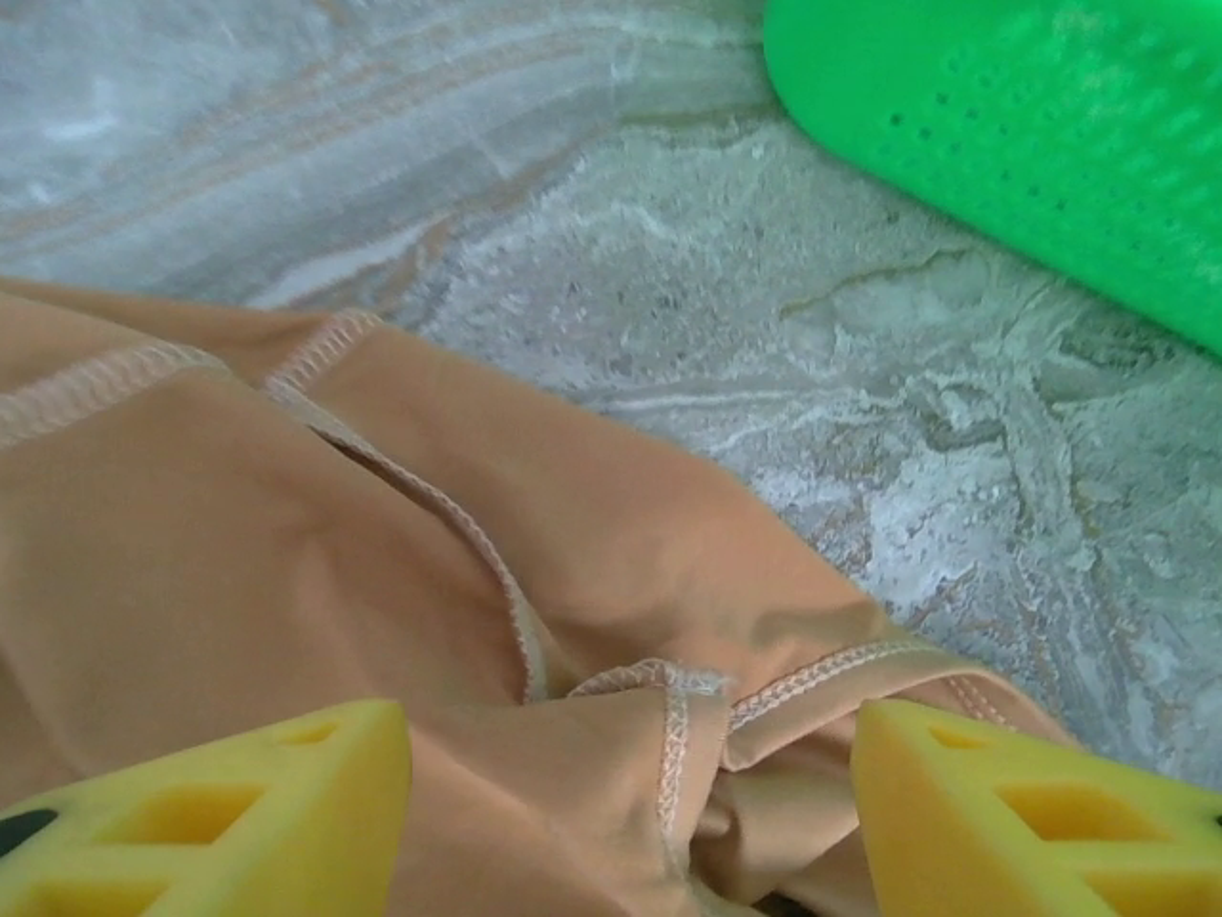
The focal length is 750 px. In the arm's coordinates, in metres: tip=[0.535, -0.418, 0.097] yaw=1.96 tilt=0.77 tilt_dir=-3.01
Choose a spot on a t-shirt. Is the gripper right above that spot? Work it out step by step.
T-shirt: at (669, 707)
Going straight down, the gripper lands at: (578, 725)
Gap right in the image ≈ 0.017 m
Gap up in the image ≈ 0.003 m
Image right, in the arm's axes = (cos(yaw), sin(yaw)) = (cos(1.96), sin(1.96)) = (-0.379, 0.925)
Image up, in the arm's axes = (-sin(yaw), cos(yaw)) = (-0.925, -0.379)
Move = gap right × image right + gap up × image up = 0.017 × (-0.379, 0.925) + 0.003 × (-0.925, -0.379) = (-0.009, 0.015) m
Target = tip + move = (0.535, -0.418) + (-0.009, 0.015) = (0.526, -0.403) m
Distance to move = √((-0.009)² + 0.015²) = 0.017 m
Lined up (within 0.02 m)? 0.017 < 0.02, so yes
